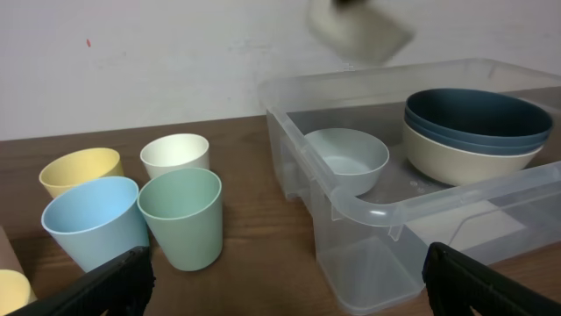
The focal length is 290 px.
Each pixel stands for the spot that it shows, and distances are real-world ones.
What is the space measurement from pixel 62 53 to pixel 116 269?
587 mm

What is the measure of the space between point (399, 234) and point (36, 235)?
1.326ft

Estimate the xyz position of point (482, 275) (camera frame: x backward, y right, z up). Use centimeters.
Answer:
(-6.6, 4.7, -2.7)

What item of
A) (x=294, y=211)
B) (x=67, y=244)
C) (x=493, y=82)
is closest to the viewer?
(x=67, y=244)

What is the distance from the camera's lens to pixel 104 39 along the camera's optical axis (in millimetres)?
498

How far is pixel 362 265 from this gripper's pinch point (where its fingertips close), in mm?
130

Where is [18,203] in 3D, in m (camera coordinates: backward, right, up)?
(-0.389, -0.364, -0.061)

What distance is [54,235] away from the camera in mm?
228

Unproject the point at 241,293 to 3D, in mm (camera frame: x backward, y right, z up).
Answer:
(-267, -38, -127)

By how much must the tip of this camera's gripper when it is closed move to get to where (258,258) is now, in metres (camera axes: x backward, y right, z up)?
(-0.206, -0.025, -0.072)

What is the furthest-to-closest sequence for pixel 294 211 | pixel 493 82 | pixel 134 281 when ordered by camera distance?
pixel 493 82 → pixel 294 211 → pixel 134 281

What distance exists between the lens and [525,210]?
22.7 centimetres

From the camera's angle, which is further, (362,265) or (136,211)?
(136,211)

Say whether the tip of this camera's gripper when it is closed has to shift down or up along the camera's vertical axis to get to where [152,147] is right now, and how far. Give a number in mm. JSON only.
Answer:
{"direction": "up", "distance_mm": 48}

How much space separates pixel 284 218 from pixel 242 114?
322 mm

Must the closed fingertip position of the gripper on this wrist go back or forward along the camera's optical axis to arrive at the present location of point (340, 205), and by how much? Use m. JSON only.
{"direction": "forward", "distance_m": 0.073}

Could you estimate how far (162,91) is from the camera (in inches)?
22.05

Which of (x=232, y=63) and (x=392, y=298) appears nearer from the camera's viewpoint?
(x=392, y=298)

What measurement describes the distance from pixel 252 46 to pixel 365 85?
245 mm

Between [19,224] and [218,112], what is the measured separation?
0.36 m

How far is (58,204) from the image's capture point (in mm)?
259

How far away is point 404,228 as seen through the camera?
18.2cm

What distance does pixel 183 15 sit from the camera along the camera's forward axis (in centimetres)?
49.7

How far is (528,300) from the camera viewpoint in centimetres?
5.7

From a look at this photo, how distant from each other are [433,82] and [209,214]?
0.40m

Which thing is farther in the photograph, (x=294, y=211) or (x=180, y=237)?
(x=294, y=211)

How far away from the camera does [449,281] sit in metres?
0.07
